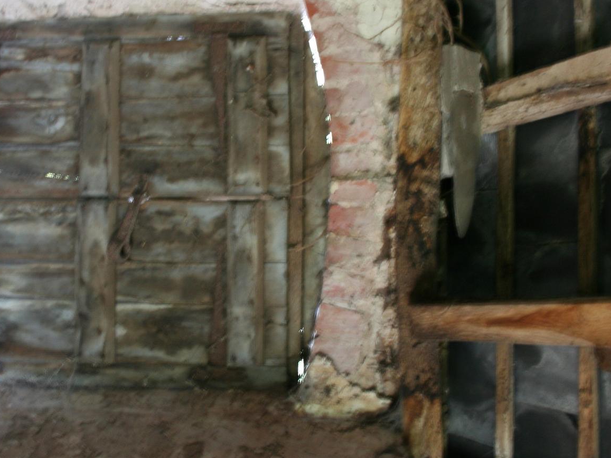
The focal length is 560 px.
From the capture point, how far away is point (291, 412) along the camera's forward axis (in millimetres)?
1803

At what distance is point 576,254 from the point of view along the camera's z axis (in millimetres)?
1574

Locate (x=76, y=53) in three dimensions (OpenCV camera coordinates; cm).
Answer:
(-82, -63, 190)

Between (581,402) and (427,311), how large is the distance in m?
0.43

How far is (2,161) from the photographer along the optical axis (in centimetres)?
189

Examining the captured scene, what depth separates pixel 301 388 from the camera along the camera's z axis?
5.88 feet

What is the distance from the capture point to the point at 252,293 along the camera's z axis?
1937 millimetres

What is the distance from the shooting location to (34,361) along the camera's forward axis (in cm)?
191

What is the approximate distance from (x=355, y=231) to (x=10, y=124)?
1.28 m

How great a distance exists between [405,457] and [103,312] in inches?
42.4

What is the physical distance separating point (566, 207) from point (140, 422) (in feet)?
4.61

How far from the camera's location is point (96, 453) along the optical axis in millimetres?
1627

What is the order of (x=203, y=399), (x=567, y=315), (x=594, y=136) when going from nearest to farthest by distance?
(x=567, y=315) → (x=594, y=136) → (x=203, y=399)

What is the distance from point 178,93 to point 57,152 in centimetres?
49

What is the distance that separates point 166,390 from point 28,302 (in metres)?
0.59

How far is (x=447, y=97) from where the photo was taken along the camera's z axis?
5.58 ft

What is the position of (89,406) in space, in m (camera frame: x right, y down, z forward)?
(-0.72, 0.59, 1.83)

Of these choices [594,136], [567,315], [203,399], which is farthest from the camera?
[203,399]

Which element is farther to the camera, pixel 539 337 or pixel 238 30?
pixel 238 30

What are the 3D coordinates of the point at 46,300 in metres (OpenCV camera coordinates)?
(-0.93, 0.26, 1.92)

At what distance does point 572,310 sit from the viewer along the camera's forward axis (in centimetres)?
129

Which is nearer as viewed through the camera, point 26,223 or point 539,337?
point 539,337

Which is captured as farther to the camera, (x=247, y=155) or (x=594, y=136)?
(x=247, y=155)
